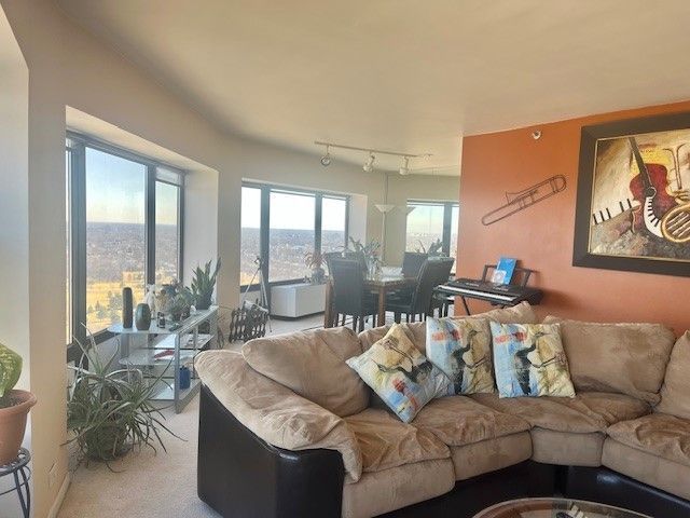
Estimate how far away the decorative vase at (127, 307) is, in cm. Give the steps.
Edges: (127, 286), (127, 328)
True span ≈ 29.8 cm
Span in the image = 328 - 286 = 42 px
Focal length ≈ 470 px
Depth = focal length * true span / span in the image = 470 * 29.8 / 42 = 333.5 cm
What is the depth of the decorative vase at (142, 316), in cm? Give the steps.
Edges: (143, 302), (143, 330)
True span ≈ 19.9 cm
Span in the image = 330 - 302 = 28 px
Depth = focal length * true span / span in the image = 470 * 19.9 / 28 = 334.0 cm
